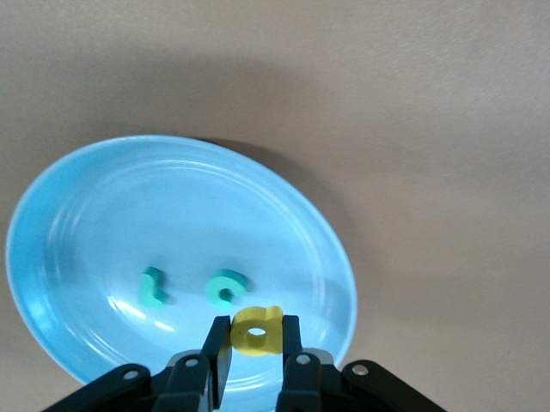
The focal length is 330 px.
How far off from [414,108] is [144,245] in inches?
6.54

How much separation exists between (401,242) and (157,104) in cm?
15.2

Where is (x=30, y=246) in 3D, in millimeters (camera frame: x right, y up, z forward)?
(-139, -21, 185)

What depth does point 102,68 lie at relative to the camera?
0.16 m

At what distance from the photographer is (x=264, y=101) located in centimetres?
16.4

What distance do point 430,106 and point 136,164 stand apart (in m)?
0.15

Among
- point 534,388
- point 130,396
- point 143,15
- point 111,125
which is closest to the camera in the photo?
point 130,396

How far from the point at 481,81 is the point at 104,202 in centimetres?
20.3

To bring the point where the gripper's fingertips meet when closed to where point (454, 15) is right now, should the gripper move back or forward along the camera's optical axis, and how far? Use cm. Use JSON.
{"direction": "back", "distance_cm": 2.0}

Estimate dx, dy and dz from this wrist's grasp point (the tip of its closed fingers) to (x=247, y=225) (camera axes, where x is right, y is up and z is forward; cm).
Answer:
(-0.6, 5.3, 2.4)

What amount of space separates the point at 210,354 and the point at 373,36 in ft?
0.50

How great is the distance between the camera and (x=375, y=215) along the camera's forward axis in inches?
7.27

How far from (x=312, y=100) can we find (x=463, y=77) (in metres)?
0.07

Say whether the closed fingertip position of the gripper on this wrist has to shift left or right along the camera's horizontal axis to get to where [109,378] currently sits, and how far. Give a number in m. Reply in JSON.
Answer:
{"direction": "left", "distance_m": 0.044}

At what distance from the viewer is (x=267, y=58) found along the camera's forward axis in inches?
6.16

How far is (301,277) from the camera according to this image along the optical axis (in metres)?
0.20

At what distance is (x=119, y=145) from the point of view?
6.42 inches

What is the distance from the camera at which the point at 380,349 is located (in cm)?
22.5

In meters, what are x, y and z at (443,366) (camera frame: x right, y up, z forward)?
(0.114, -0.108, 0.227)

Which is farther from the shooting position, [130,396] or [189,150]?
[189,150]

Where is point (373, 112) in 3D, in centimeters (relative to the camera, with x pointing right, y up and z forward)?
(4.7, 4.8, 16.3)

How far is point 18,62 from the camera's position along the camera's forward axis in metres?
0.17

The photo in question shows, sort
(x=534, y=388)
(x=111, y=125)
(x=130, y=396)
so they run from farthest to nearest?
(x=534, y=388)
(x=111, y=125)
(x=130, y=396)

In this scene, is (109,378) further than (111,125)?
No

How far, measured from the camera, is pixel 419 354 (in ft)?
0.73

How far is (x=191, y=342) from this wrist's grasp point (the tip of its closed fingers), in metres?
0.09
